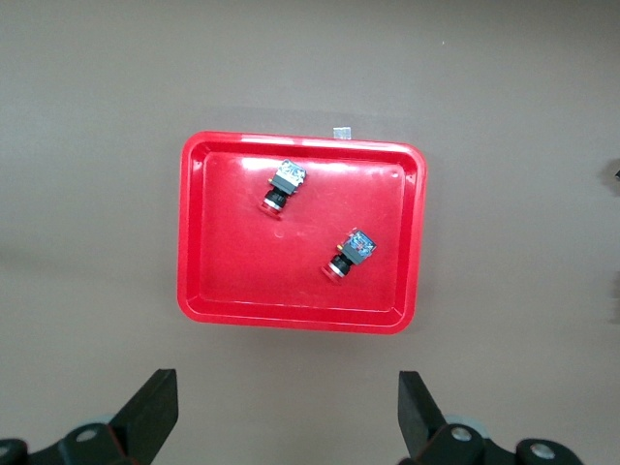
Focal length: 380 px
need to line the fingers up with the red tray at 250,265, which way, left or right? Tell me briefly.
To center on the red tray at 250,265, the arm must translate left.
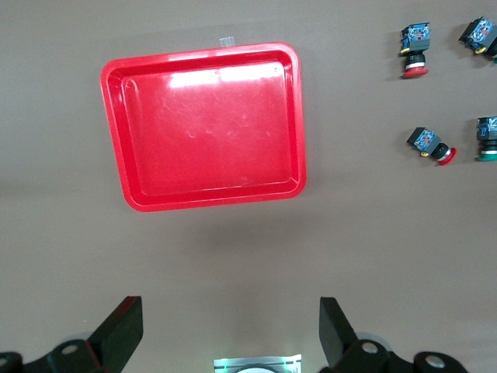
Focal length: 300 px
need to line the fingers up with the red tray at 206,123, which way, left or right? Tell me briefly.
To center on the red tray at 206,123, the arm must translate left.
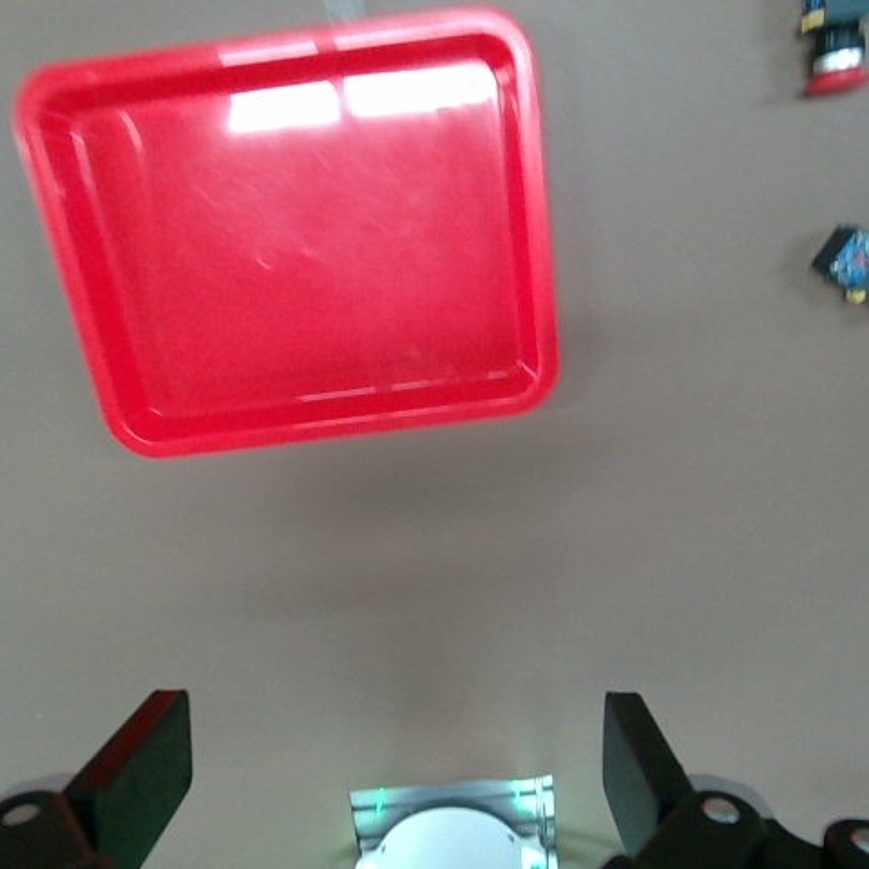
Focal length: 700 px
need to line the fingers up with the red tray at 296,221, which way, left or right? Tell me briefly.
To center on the red tray at 296,221, the arm must translate left.
